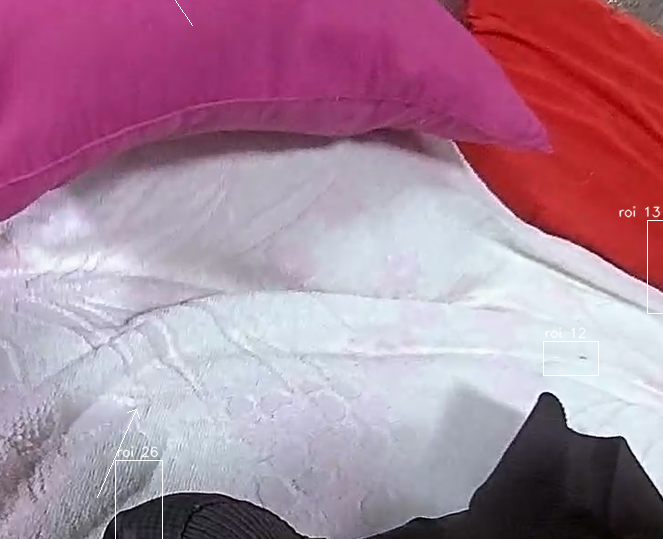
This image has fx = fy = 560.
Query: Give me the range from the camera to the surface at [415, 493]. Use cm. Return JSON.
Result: {"estimate_cm": 25.5}
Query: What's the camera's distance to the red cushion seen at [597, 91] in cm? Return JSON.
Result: {"estimate_cm": 61.4}
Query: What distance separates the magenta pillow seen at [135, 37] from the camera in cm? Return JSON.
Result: {"estimate_cm": 19.6}
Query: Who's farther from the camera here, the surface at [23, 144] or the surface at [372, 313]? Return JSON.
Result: {"estimate": "surface at [372, 313]"}
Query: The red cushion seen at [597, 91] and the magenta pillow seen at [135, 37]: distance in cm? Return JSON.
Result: {"estimate_cm": 59.5}
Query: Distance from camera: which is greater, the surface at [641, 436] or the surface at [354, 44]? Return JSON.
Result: {"estimate": "surface at [641, 436]"}
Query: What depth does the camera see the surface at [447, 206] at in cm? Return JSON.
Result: {"estimate_cm": 40.5}
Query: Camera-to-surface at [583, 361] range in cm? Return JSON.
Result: {"estimate_cm": 39.9}
